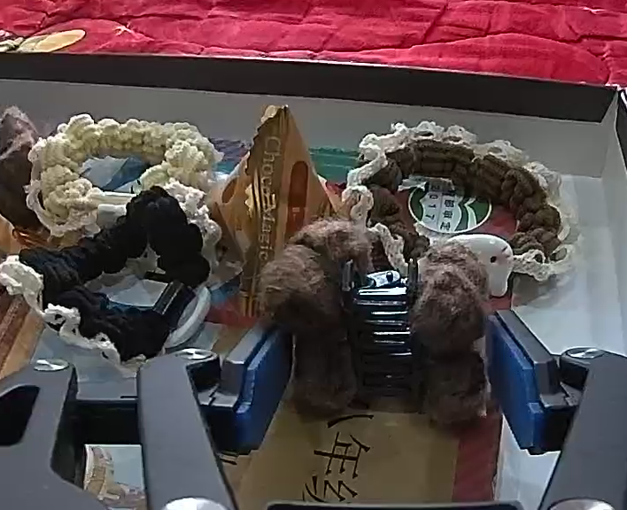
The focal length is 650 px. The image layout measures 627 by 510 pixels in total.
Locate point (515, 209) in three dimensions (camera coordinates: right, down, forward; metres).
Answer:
(0.067, -0.015, 0.213)

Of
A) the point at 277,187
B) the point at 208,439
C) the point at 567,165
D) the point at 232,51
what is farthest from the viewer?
the point at 232,51

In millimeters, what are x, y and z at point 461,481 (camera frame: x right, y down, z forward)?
(34, 55, 149)

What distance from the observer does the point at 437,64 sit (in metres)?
0.312

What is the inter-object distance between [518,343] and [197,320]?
97 millimetres

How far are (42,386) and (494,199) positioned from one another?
169mm

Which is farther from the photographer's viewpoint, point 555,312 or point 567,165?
point 567,165

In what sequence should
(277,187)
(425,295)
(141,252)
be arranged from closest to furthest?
(425,295) → (277,187) → (141,252)

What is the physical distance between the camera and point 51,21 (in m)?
0.421

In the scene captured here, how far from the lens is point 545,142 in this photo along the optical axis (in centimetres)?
23.2

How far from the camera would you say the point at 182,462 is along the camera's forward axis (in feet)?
0.235

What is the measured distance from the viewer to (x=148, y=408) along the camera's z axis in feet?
0.283

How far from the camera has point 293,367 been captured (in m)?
0.156

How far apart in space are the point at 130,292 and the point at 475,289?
107 mm

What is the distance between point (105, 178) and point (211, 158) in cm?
4.1

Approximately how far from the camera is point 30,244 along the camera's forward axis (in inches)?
8.36

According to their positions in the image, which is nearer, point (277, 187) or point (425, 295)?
point (425, 295)

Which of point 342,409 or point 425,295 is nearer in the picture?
point 425,295

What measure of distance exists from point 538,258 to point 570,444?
0.415ft

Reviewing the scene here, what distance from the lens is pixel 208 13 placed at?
395 millimetres

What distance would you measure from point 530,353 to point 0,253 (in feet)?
0.542

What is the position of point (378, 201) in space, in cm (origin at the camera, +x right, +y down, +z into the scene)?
(2.0, -1.6, 19.9)

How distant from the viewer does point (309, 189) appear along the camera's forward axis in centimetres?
18.8
